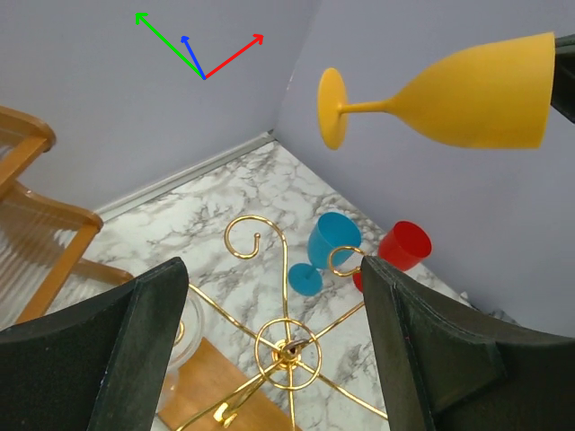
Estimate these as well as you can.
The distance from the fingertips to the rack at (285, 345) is 151 mm.
